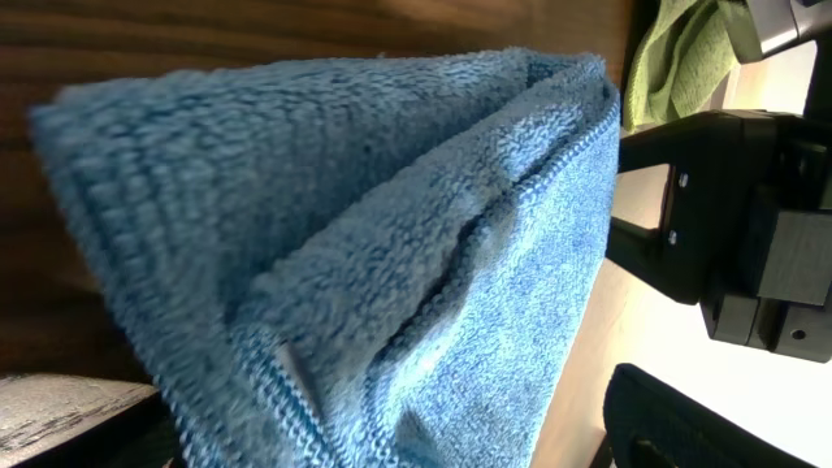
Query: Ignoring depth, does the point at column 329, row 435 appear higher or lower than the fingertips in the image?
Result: The point at column 329, row 435 is lower in the image.
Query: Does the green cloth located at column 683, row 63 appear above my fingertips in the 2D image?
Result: Yes.
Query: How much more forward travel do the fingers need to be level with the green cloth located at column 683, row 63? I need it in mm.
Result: In the gripper's forward direction, the gap from the tips to the green cloth located at column 683, row 63 measures 269 millimeters.
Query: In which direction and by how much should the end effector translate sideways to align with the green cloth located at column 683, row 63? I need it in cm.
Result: Compared with the fingertips, the green cloth located at column 683, row 63 sits off to the side by 19.9 centimeters to the right.
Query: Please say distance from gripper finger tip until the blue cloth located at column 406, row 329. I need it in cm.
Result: The gap between the jaw tips and the blue cloth located at column 406, row 329 is about 1.7 centimeters.
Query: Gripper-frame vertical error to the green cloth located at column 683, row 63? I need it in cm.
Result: The TCP, moving up or down in gripper coordinates to center on the green cloth located at column 683, row 63, needs to go 5.0 centimeters up.
